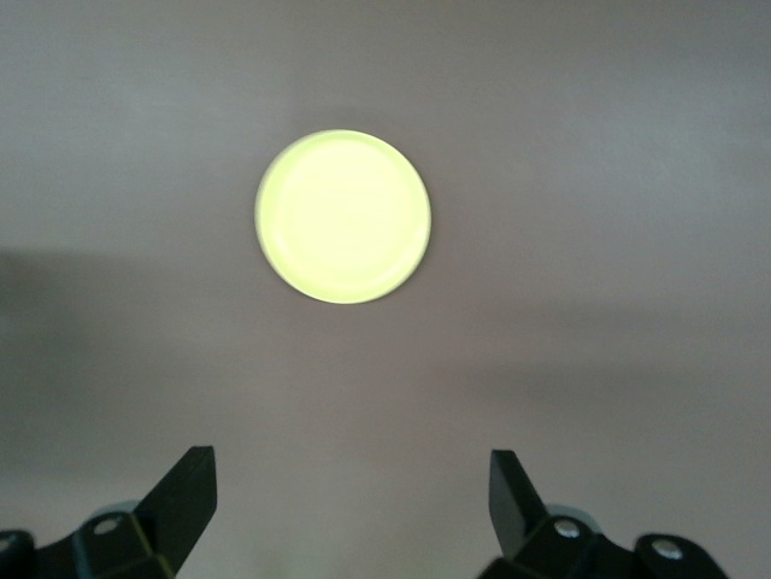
1. the yellow plate broader than 0.1 m
yes
2. So how far away from us is the yellow plate in this picture? (Unit: m) No need to be exact.
0.51 m
